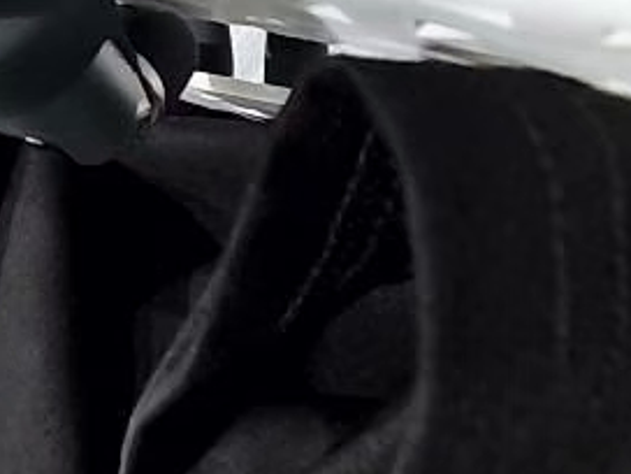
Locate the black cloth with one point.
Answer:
[337,435]

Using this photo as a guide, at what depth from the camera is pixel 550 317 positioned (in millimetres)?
81

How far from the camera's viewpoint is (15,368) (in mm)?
102

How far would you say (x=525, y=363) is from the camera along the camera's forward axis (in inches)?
3.21

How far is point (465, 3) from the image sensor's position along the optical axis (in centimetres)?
6.6
